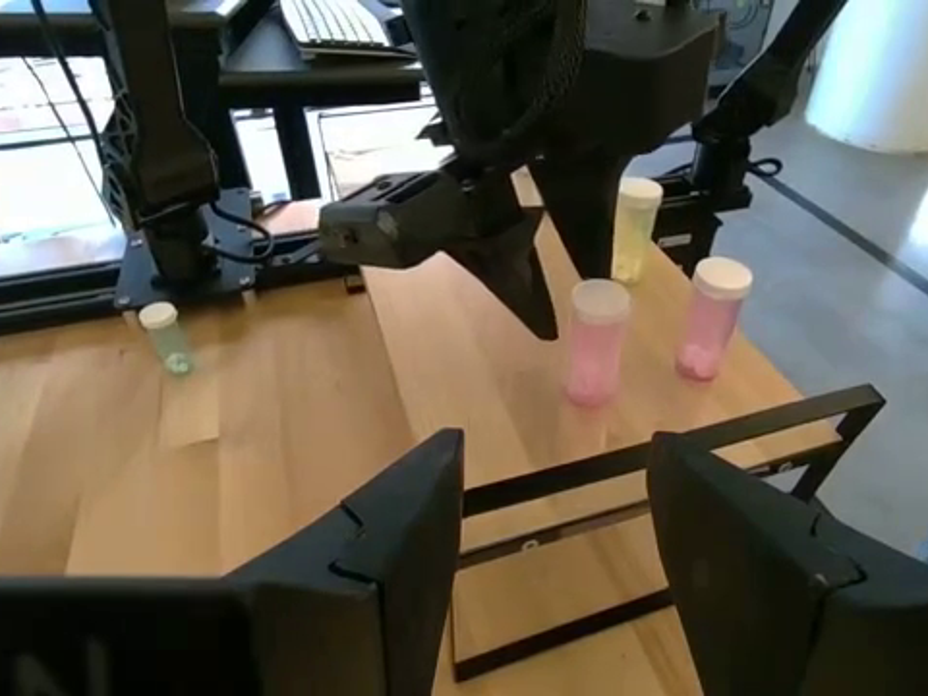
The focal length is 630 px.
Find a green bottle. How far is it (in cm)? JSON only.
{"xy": [165, 333], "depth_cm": 51.2}
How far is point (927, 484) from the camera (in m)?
1.51
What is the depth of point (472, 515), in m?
0.23
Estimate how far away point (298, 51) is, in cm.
100.0
